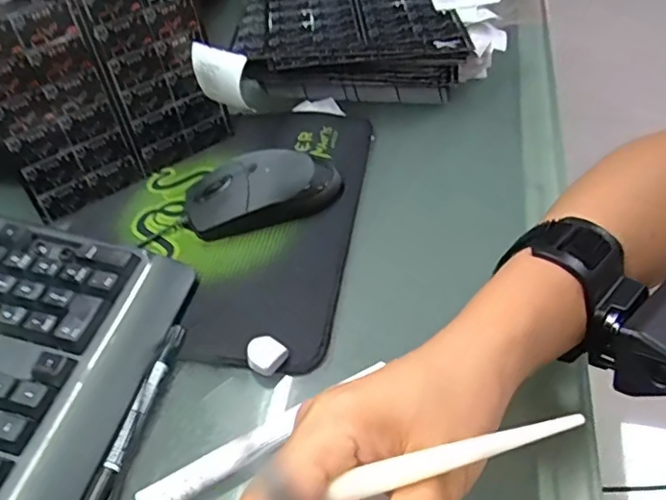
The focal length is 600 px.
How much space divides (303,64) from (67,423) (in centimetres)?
32.2

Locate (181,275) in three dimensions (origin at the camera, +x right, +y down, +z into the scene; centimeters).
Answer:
(-10.0, 1.7, 39.1)

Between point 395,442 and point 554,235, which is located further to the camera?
point 554,235

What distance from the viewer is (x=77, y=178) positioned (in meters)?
0.444

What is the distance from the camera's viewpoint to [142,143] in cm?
46.5

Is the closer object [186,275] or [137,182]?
[186,275]

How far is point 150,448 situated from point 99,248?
136 millimetres

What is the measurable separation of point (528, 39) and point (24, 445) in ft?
1.815

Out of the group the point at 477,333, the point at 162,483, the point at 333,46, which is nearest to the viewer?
the point at 477,333

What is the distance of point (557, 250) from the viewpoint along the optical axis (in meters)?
0.289

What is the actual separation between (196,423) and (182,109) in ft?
0.838

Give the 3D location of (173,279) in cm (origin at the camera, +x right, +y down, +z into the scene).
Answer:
(-10.4, 1.9, 38.7)

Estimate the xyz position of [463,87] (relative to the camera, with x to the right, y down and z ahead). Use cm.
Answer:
(12.1, -15.0, 55.6)

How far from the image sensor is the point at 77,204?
1.483ft

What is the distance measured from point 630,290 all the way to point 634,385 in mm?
49

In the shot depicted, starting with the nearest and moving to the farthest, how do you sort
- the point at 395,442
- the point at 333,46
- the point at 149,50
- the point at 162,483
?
the point at 395,442, the point at 162,483, the point at 149,50, the point at 333,46

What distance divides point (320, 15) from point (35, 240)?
314mm

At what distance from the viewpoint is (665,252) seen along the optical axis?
12.57 inches

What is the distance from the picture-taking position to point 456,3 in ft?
1.803

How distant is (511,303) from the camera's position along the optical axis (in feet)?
0.882

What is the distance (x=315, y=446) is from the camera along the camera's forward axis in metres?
0.208

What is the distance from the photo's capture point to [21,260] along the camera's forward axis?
37.1 centimetres

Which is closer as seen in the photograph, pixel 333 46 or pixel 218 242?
pixel 218 242
